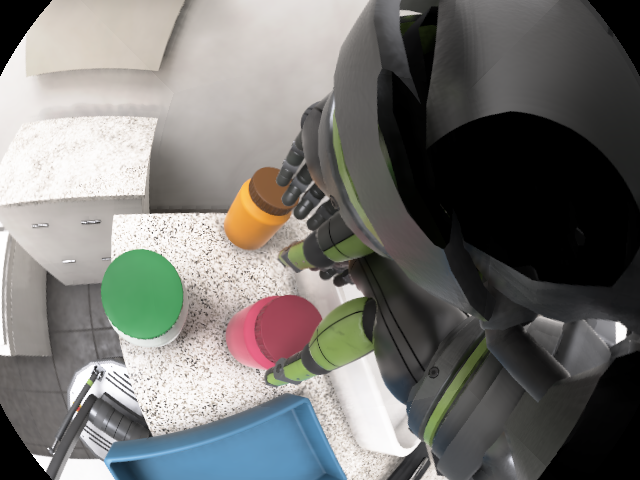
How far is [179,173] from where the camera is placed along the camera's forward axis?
2.716 ft

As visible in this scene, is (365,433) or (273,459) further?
(365,433)

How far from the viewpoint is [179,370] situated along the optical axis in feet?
0.699

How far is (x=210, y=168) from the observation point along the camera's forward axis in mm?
894

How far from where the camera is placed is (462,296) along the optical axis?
0.75 inches

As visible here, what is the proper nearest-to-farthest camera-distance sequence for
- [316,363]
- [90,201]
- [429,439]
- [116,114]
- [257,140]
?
[429,439], [316,363], [90,201], [116,114], [257,140]

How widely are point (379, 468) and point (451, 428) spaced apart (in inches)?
21.22

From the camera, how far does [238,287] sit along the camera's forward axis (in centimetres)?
32.9

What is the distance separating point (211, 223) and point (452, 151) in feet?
1.269

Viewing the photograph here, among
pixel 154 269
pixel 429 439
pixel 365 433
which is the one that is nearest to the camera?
pixel 429 439

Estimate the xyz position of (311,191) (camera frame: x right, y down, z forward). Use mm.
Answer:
(-8, -44, 192)

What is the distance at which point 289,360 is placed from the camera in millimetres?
124

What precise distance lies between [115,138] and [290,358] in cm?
71.3

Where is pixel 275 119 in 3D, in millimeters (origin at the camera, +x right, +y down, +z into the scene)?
(-182, -494, 782)

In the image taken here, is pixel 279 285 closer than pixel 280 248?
Yes

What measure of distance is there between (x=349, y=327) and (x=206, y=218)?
1.109ft

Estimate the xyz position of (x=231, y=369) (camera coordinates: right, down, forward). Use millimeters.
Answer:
(-129, 189, 259)

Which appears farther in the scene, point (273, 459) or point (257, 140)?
point (257, 140)

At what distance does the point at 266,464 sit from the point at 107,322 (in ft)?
3.417

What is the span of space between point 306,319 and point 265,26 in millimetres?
748

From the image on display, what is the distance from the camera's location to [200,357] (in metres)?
0.241

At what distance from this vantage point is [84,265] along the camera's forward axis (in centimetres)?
49.4

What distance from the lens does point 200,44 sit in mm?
374
